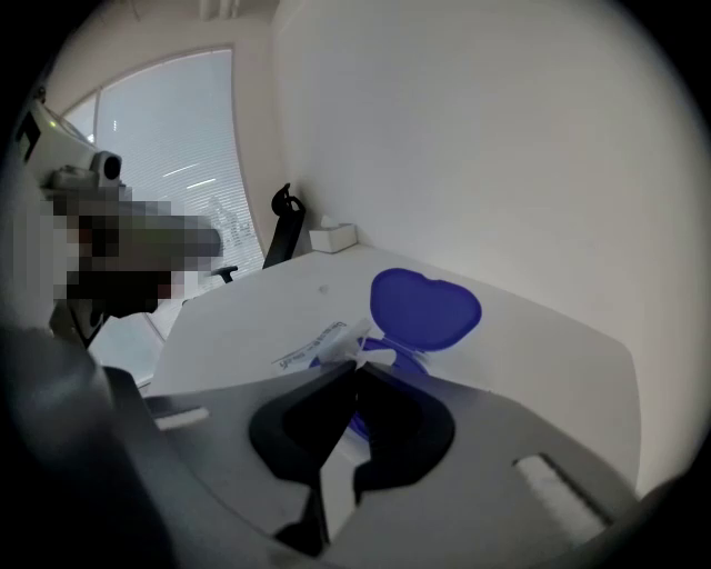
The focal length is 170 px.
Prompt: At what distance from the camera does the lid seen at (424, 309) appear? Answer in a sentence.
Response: From the lens, the lid seen at (424, 309) is about 15.4 centimeters away.

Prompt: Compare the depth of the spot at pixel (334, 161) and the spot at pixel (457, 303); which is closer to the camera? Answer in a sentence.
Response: Checking the spot at pixel (334, 161) against the spot at pixel (457, 303), the one with less depth is the spot at pixel (457, 303).

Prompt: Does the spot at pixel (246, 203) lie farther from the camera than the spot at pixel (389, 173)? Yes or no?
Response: Yes.

